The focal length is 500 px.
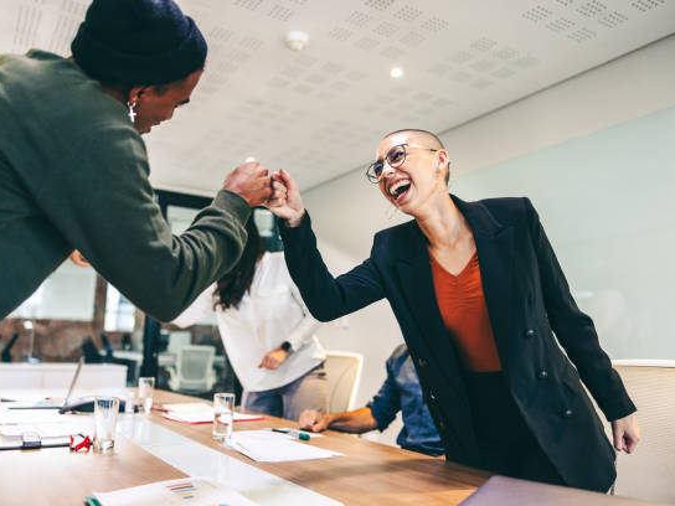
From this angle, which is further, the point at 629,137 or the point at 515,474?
the point at 629,137

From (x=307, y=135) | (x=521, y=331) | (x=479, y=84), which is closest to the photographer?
(x=521, y=331)

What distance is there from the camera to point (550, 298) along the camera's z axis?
4.60 feet

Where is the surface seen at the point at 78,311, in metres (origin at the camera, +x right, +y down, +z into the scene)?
(-2.80, 0.64, 5.37)

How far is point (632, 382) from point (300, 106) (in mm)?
3183

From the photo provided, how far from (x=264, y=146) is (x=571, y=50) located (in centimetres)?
278

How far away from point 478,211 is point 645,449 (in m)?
0.83

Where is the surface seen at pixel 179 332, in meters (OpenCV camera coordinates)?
(-1.91, 0.96, 5.98)

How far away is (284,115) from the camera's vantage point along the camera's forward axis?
421cm

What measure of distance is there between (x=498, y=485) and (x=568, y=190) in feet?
10.4

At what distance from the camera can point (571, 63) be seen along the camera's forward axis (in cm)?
338

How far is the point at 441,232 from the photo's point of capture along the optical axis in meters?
1.58

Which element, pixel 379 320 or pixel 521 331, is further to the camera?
pixel 379 320

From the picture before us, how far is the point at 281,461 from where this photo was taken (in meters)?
1.12

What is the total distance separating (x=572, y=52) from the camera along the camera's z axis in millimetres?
3240

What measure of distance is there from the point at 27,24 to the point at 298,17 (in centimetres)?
162

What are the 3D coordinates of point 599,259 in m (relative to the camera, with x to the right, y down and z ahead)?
(1.75, 0.05, 3.33)

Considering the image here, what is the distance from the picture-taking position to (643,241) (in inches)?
122

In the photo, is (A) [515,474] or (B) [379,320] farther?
(B) [379,320]

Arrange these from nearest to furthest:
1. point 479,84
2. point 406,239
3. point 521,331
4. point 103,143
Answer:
1. point 103,143
2. point 521,331
3. point 406,239
4. point 479,84

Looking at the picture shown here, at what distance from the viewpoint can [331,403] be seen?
2.63m

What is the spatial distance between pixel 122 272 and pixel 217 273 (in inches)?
7.4

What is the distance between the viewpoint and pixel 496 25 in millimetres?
2957
